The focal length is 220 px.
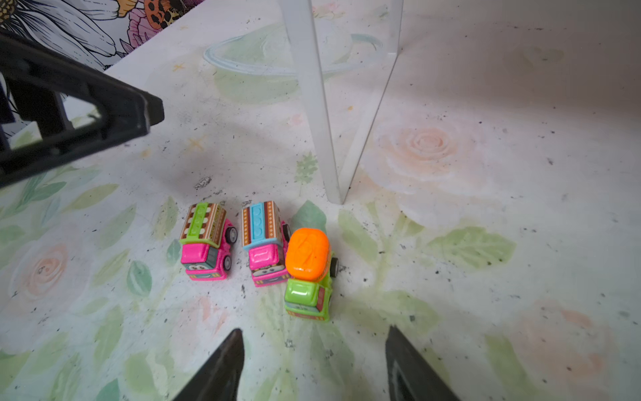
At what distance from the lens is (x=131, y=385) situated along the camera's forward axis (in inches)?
6.00

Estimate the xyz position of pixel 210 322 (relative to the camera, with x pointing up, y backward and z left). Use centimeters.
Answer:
(-7.5, -16.2, 7.5)

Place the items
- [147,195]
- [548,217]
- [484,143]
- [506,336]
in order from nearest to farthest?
[506,336]
[548,217]
[484,143]
[147,195]

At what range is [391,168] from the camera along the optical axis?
19.5 centimetres

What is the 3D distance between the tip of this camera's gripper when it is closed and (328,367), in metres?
0.058

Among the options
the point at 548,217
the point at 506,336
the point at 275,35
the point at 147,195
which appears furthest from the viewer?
the point at 275,35

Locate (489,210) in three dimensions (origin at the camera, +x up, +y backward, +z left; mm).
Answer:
(1, -164, -128)

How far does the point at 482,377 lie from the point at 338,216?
125 mm

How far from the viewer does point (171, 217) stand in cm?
21.4

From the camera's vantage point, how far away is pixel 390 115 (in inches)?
8.83

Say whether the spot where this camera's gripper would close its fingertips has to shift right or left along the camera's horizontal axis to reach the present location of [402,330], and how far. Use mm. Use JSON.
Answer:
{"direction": "right", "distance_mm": 56}

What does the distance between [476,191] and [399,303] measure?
0.334ft

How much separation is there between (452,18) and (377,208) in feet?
0.909

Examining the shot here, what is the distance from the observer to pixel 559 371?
118 mm

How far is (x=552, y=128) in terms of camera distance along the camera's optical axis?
0.612ft

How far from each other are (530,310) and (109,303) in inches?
11.83

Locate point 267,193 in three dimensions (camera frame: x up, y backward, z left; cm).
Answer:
(1.6, -20.7, 4.3)

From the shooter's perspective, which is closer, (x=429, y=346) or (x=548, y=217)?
(x=429, y=346)

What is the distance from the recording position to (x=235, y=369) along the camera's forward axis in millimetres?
82

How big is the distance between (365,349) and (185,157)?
24.7 cm

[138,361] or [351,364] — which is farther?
[138,361]

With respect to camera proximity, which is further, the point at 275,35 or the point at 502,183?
the point at 275,35

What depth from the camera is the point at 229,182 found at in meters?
0.220

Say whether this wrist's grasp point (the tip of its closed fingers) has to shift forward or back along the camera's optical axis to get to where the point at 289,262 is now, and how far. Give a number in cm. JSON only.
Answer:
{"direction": "forward", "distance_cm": 4.0}

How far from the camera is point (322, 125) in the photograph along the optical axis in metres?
0.122

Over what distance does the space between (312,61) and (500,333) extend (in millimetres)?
170

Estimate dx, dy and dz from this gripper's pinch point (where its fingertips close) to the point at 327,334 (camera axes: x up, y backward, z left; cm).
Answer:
(-2.4, -5.1, -1.0)
